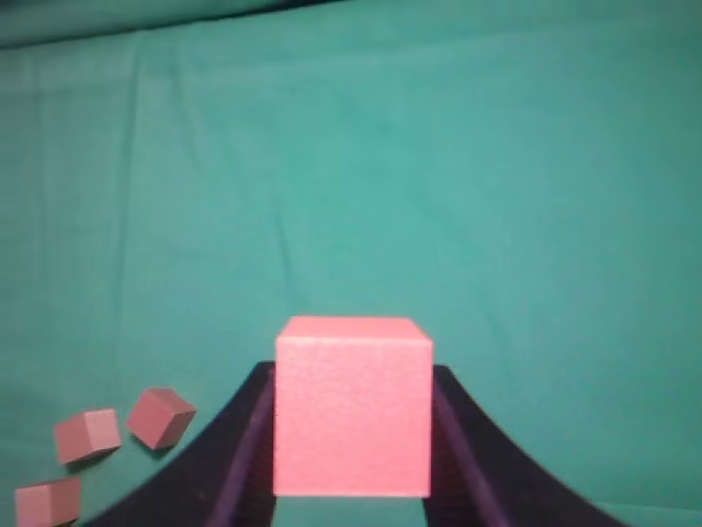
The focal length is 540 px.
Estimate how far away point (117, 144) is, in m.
0.48
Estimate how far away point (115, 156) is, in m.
0.48
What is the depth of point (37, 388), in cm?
45.4
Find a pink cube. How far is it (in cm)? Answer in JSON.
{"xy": [352, 436], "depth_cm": 10.1}
